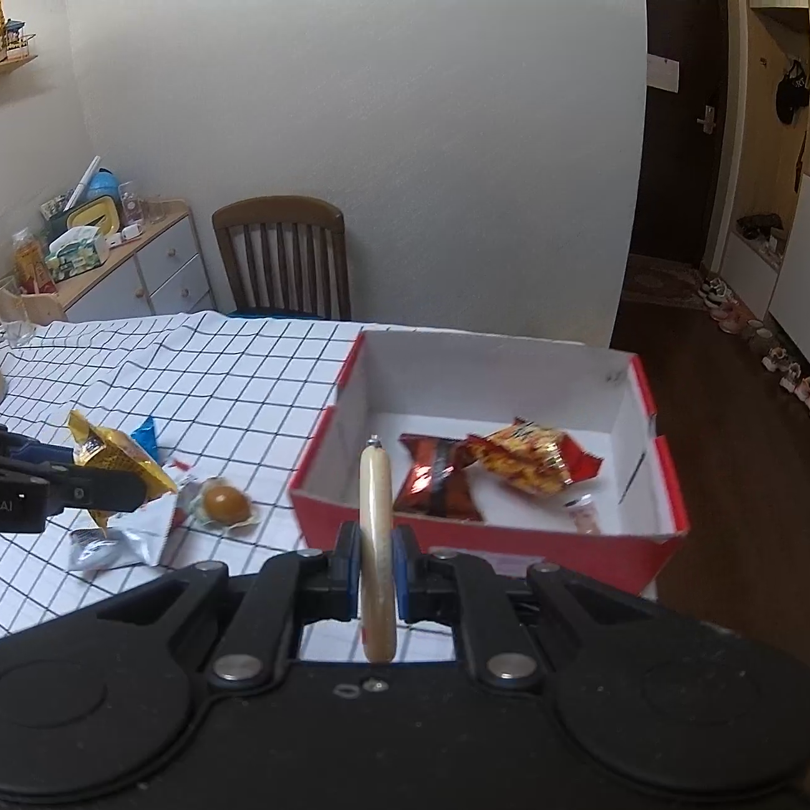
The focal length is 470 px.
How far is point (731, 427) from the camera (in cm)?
145.7
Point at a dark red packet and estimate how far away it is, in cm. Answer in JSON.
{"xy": [434, 477], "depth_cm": 38.8}
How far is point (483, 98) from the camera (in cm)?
91.1
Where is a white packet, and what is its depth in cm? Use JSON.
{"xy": [138, 537], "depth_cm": 36.1}
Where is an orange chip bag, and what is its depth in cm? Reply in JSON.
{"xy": [534, 462], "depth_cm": 37.1}
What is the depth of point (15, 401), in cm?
62.0
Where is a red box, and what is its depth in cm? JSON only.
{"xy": [449, 534], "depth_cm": 29.7}
